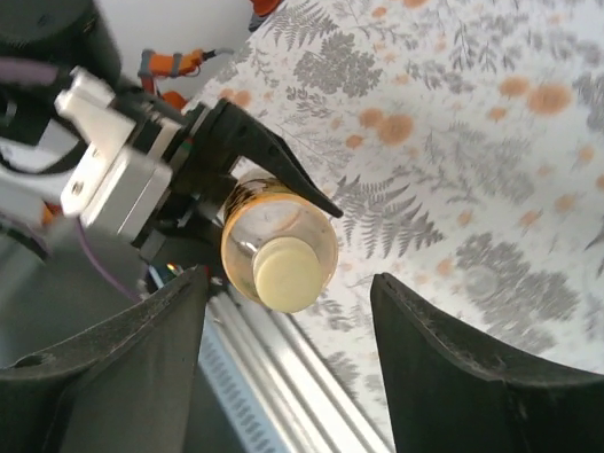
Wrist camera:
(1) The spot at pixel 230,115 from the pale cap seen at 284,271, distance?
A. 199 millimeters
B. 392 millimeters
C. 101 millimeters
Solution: C
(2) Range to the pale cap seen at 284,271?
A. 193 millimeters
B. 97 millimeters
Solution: A
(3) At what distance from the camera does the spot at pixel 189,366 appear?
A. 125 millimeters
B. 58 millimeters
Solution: A
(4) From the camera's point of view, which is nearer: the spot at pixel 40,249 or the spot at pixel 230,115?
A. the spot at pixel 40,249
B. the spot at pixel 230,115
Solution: B
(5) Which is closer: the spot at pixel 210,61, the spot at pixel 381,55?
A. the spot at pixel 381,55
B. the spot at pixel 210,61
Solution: A
